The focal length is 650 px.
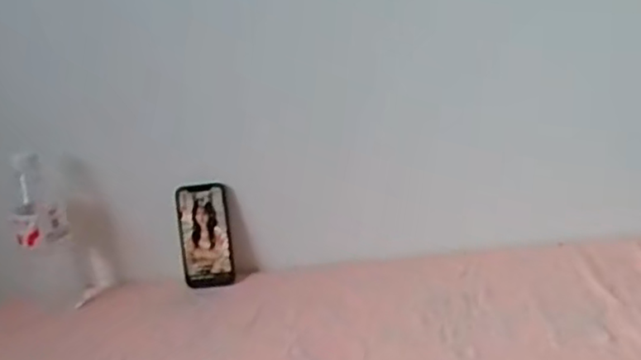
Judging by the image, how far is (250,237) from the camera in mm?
948

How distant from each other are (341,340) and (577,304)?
28.6 cm

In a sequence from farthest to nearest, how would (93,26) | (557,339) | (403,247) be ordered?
(403,247)
(93,26)
(557,339)

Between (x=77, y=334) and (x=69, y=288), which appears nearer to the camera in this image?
(x=77, y=334)

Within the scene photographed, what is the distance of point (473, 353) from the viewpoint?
0.695 metres

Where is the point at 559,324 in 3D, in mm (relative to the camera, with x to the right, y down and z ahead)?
(271, 164, 723)

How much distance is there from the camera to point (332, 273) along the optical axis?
906 mm

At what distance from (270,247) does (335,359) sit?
0.281 metres

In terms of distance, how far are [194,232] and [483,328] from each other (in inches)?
16.46

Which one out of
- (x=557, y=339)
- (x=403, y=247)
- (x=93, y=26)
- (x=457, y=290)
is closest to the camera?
(x=557, y=339)

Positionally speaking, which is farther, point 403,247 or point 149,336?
point 403,247

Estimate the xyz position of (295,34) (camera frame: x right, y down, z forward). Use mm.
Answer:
(-36, -211, 942)

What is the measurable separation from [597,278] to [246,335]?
443 millimetres

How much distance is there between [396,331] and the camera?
74.6 centimetres

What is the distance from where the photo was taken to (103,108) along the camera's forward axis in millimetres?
935

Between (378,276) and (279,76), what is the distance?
327mm

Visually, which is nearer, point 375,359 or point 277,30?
point 375,359

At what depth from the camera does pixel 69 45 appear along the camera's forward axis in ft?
2.918

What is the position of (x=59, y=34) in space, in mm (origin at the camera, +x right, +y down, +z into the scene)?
(-350, -195, 887)

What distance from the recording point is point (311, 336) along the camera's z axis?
767 mm

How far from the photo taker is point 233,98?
0.952 metres

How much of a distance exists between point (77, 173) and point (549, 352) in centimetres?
64.4

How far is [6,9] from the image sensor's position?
83.8cm
